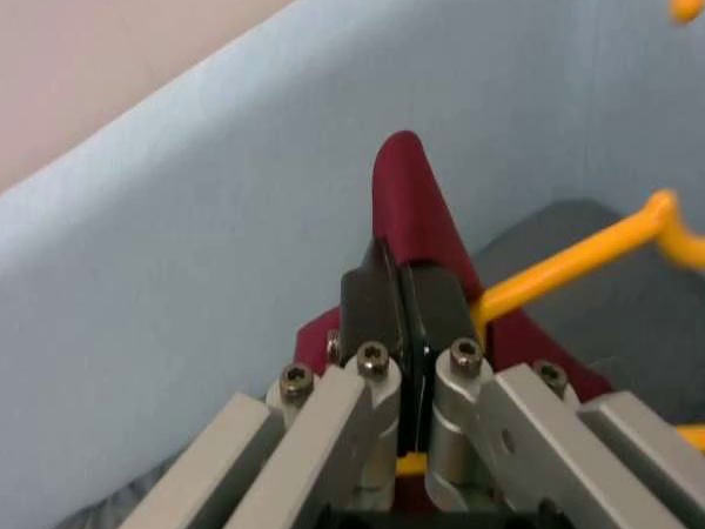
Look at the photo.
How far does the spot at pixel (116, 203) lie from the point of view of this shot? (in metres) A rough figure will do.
0.44

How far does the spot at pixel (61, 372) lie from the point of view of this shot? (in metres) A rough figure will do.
0.52

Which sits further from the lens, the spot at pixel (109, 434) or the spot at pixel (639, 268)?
spot at pixel (109, 434)

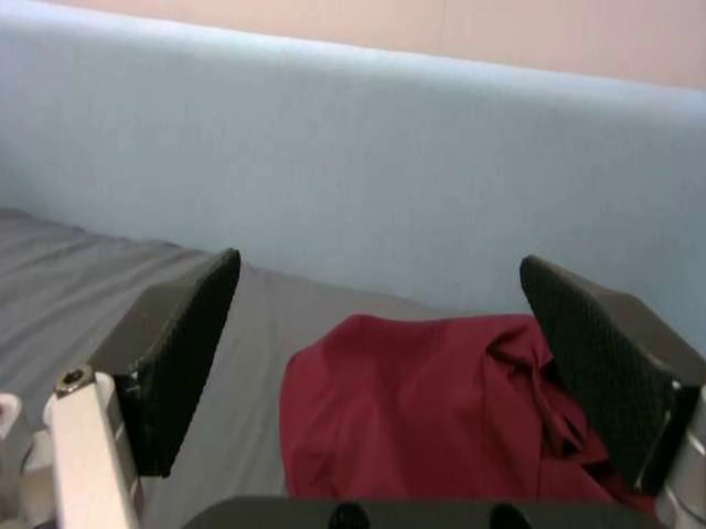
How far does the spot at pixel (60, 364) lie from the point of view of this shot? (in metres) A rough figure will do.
0.44

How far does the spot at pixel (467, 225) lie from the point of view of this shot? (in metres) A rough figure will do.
0.60

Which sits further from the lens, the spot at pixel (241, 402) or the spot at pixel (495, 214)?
spot at pixel (495, 214)

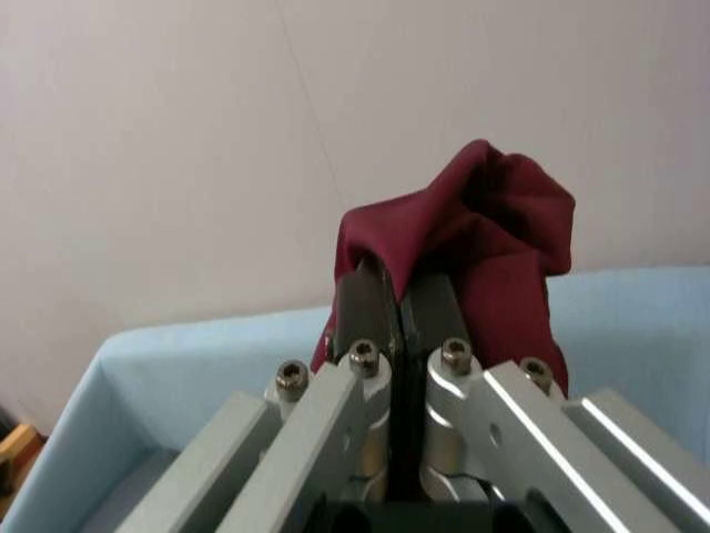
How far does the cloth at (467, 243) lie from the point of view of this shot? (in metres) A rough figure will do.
0.13

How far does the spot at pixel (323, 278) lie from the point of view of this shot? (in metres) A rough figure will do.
0.77

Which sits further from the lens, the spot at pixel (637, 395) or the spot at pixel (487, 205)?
spot at pixel (637, 395)

